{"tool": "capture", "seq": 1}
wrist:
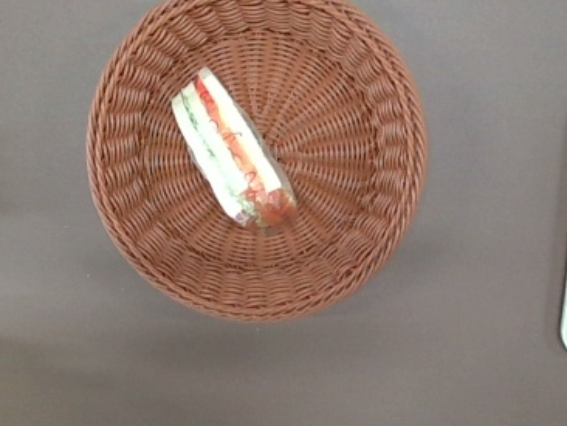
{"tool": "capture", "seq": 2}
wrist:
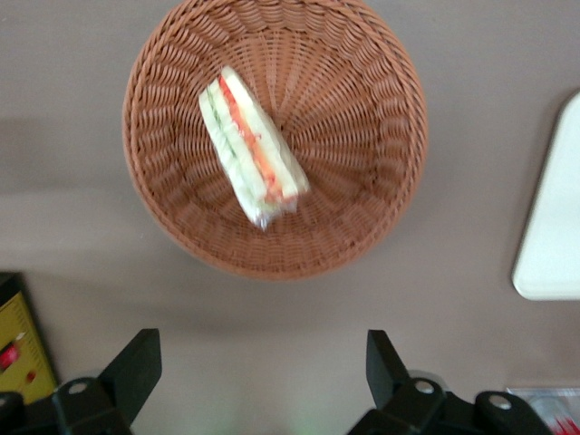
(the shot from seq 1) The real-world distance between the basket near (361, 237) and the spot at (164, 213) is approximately nineteen centimetres.
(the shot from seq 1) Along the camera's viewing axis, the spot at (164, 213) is fifty-eight centimetres out.
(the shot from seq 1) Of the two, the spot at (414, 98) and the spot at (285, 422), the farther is the spot at (285, 422).
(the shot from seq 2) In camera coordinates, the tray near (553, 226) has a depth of forty-three centimetres.
